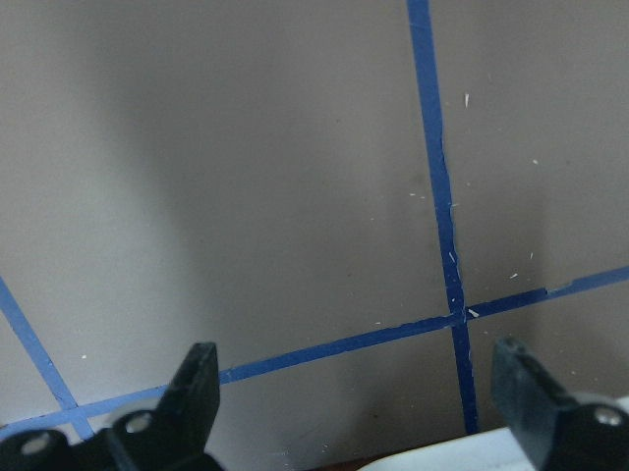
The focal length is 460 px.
* **camera distance difference the point at x=284, y=271 vs the point at x=97, y=145 (inches):** 1.3
* **Euclidean distance the point at x=257, y=243 to the point at x=72, y=231 (inches):** 3.7
* **the point at x=72, y=231 distance from viewpoint (inches):** 9.2
* **the point at x=426, y=211 distance from lens (inches):** 9.7
